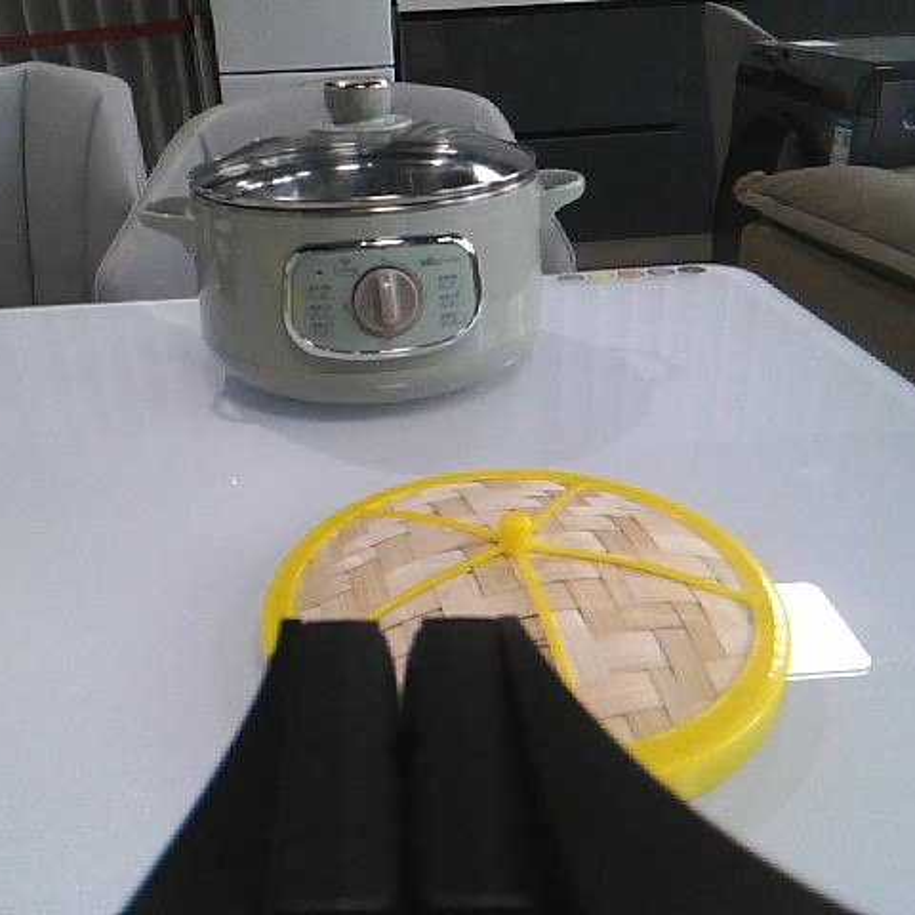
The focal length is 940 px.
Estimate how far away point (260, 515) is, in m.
0.509
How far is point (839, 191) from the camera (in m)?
1.455
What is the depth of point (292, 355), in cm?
58.5
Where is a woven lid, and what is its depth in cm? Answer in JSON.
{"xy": [589, 591], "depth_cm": 37.3}
